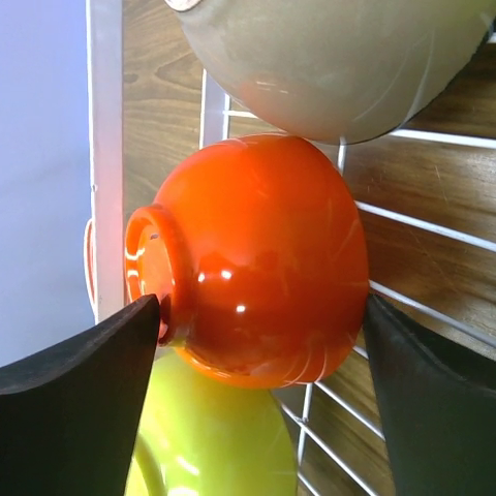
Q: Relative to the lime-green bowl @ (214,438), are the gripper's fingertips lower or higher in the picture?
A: The gripper's fingertips are higher in the picture.
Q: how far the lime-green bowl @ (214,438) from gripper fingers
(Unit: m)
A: 0.072m away.
